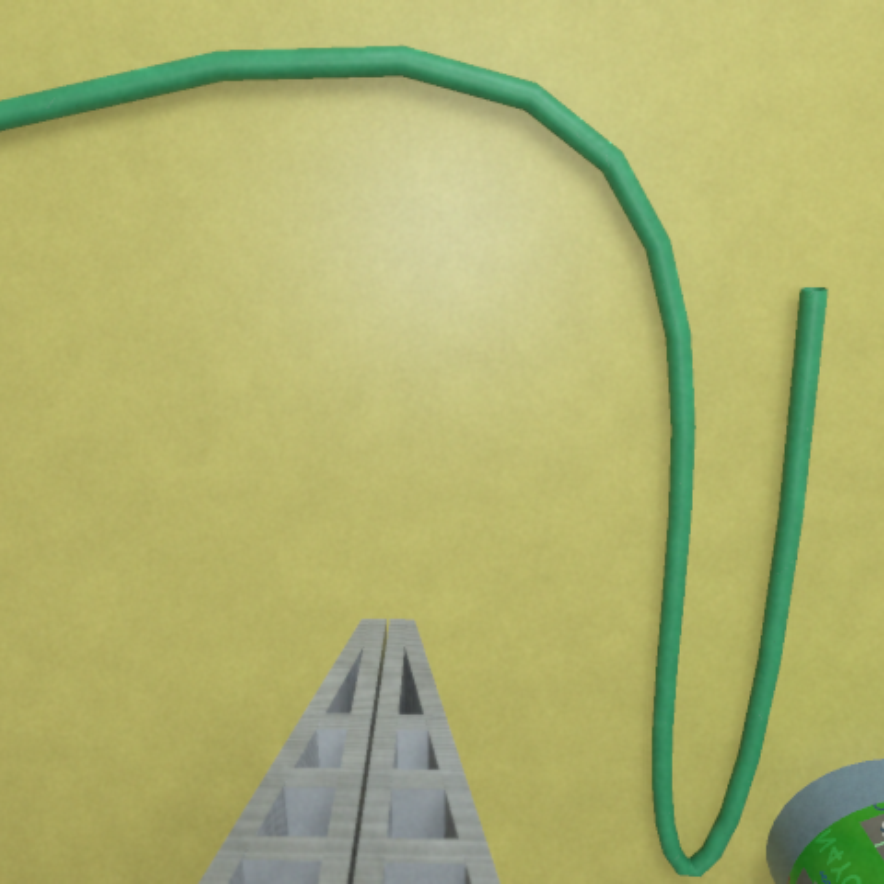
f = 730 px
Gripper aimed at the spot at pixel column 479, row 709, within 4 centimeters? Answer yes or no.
No.
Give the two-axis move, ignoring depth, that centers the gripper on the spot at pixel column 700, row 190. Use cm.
6.9 right and 8.0 up
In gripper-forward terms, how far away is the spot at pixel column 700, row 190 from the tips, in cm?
7.0
